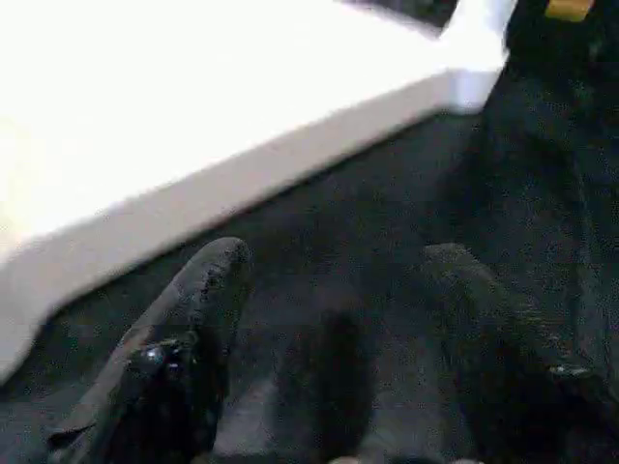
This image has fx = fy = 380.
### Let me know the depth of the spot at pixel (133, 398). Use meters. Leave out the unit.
0.056

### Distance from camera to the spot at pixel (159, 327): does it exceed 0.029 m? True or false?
True

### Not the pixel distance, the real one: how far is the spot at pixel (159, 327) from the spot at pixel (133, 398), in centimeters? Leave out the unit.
1.3

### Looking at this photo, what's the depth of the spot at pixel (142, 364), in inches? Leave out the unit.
2.4

